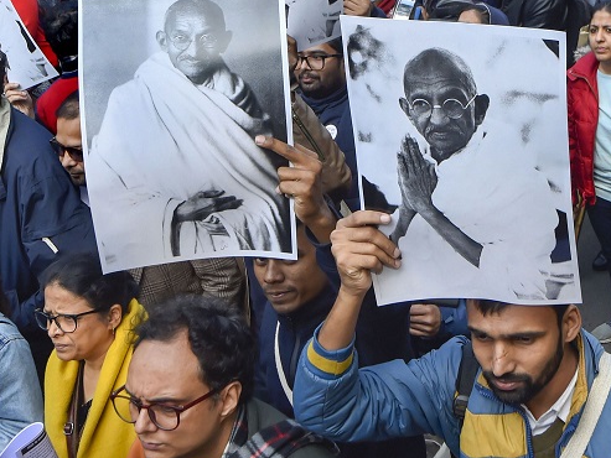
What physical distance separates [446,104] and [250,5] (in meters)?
0.65

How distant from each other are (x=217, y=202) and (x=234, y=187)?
2.5 inches

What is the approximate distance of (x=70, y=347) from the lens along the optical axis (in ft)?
9.17

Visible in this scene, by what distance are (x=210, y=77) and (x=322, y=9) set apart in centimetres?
132

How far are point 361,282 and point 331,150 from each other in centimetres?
93

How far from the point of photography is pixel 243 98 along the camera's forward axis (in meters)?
2.44

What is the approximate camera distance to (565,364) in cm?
217

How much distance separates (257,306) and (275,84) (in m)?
0.96

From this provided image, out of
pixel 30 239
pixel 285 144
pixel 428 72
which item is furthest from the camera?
pixel 30 239

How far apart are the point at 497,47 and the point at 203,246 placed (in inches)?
39.4

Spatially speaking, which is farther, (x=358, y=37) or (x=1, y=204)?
(x=1, y=204)

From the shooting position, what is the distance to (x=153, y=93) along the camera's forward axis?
2.49 metres

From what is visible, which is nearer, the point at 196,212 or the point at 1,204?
the point at 196,212

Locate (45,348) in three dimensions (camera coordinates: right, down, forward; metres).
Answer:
(-0.95, 0.44, 3.79)

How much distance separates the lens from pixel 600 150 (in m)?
4.09

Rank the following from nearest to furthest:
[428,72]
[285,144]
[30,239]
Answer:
[428,72] → [285,144] → [30,239]

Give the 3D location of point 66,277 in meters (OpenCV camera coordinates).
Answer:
(-0.65, 0.13, 2.78)

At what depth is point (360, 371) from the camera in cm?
234

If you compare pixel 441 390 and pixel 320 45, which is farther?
pixel 320 45

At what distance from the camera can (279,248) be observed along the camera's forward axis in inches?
99.6

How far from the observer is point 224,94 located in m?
2.45

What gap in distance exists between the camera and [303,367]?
2.23m

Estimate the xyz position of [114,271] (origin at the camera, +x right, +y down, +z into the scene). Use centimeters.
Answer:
(-50, 11, 270)
